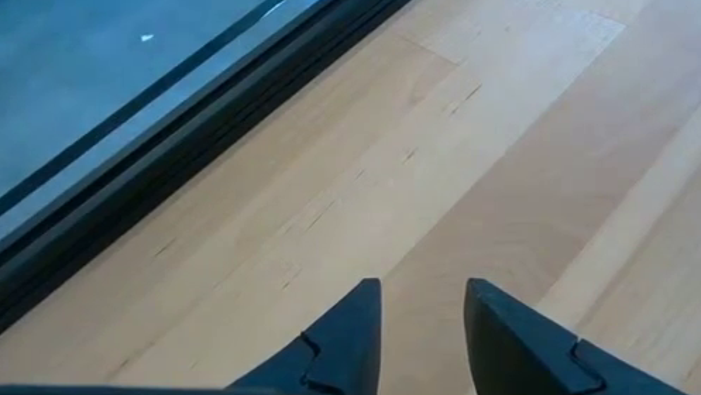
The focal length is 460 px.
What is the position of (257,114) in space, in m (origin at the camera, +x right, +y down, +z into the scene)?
(-0.043, -0.038, 0.218)

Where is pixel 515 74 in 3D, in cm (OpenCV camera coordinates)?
(7.7, -5.8, 21.3)

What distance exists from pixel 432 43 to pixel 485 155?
0.077 meters

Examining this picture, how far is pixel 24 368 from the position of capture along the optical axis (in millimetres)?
169

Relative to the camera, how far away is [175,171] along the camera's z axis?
7.95 inches

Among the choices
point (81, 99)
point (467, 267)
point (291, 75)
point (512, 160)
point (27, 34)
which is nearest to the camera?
point (467, 267)

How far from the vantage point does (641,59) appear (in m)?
0.206

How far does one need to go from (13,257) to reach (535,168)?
0.675 feet

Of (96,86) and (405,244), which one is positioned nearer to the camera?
(405,244)

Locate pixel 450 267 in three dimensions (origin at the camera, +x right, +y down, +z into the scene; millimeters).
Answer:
(37, 26, 165)

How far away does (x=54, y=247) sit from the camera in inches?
7.11

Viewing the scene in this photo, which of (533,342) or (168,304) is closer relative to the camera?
(533,342)

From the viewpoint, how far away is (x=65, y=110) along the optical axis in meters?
1.583

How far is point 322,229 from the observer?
183 mm

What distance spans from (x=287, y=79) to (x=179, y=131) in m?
0.056

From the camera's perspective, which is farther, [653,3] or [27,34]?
[27,34]

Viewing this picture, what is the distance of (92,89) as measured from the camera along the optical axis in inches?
63.76

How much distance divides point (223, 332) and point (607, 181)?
15.6cm

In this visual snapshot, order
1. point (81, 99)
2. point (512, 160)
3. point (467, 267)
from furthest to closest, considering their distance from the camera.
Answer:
point (81, 99) > point (512, 160) > point (467, 267)

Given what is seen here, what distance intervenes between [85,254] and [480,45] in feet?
0.660

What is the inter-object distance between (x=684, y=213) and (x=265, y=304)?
158mm

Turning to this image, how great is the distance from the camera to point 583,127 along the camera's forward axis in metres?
0.190

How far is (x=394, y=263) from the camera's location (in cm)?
16.9
